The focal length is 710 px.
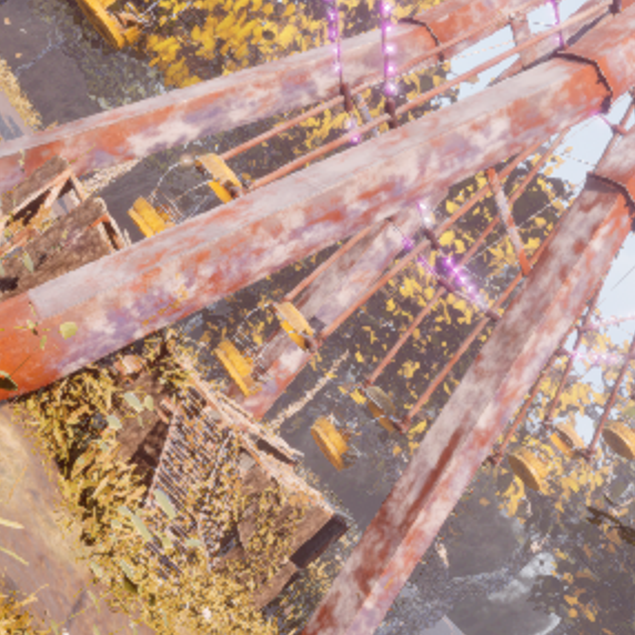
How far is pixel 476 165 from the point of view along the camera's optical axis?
54.1 ft

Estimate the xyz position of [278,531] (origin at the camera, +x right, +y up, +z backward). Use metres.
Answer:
(-1.29, -5.80, -21.68)

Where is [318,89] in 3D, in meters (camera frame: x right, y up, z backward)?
(0.04, 6.89, -20.88)

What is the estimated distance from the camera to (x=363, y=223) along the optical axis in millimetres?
15154

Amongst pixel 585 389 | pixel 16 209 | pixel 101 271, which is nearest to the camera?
pixel 101 271

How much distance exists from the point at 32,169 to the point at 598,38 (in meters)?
15.0

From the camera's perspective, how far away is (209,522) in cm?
1730

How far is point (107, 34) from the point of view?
13757 millimetres

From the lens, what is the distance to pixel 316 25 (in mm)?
44907

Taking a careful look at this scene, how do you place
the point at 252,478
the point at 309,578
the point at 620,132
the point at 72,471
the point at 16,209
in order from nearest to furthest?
1. the point at 72,471
2. the point at 16,209
3. the point at 252,478
4. the point at 620,132
5. the point at 309,578

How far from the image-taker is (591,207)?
21.0m

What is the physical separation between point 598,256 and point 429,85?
36006mm

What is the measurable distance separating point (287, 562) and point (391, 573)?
11.3 ft

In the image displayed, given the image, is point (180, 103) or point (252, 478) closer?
point (180, 103)

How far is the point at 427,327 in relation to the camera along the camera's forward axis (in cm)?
5021

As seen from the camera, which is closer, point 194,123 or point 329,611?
point 194,123

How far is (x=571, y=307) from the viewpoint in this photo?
832 inches

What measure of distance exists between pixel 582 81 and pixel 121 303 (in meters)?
12.3

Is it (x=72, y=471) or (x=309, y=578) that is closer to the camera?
(x=72, y=471)

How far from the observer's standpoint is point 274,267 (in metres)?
14.2

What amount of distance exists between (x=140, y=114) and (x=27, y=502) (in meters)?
10.9

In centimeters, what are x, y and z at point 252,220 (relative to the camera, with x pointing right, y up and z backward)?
(-128, 189, -1352)

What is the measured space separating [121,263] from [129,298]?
33.0 inches
